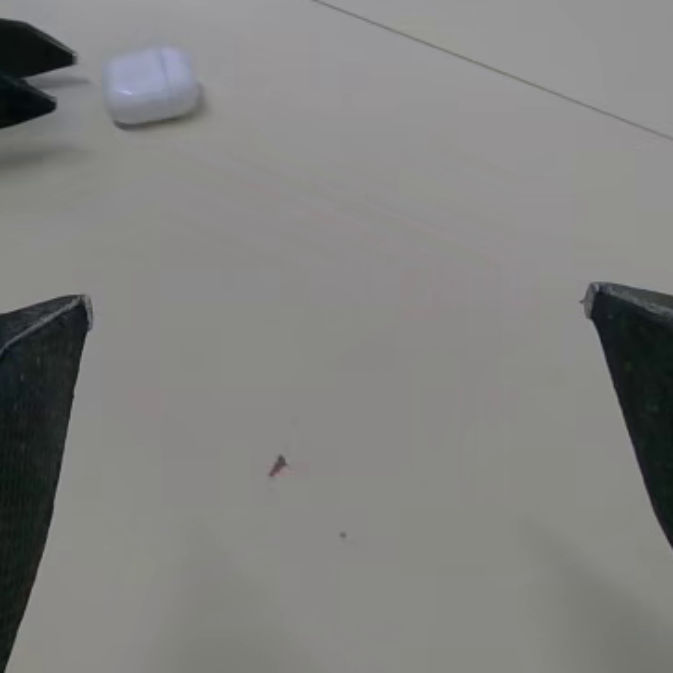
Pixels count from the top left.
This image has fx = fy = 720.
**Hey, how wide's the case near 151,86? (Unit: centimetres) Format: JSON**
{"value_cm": 4.4}

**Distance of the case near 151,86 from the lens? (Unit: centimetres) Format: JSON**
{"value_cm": 34.4}

